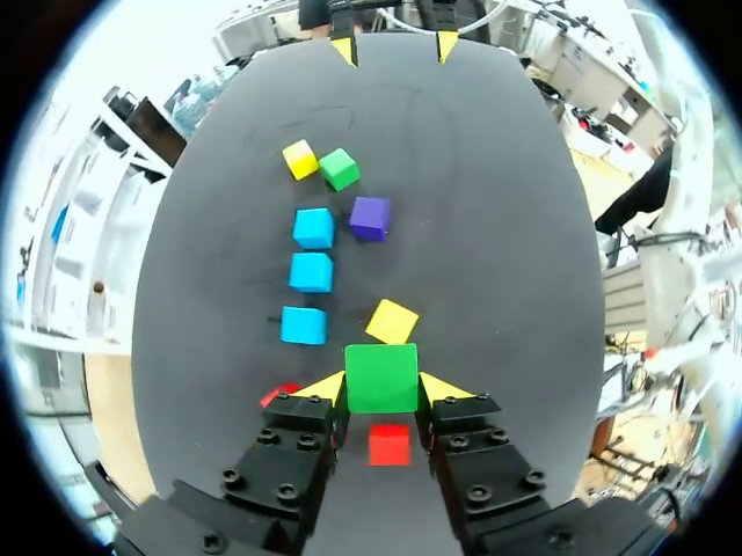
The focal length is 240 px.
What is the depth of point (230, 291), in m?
0.235
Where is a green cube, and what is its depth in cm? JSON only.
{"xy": [382, 373], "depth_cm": 9.9}
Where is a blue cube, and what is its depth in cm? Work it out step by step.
Pixel: (304, 326)
Edges: (302, 344), (305, 308)
Apparent span = √((305 - 302)² + (344 - 308)²) = 36 px
Real span ≈ 3.0 cm
Distance from the camera = focal length · real span / apparent span = 240 · 3.0 / 36 = 20.0 cm
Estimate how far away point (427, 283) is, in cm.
22.9
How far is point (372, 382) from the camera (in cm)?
9.8
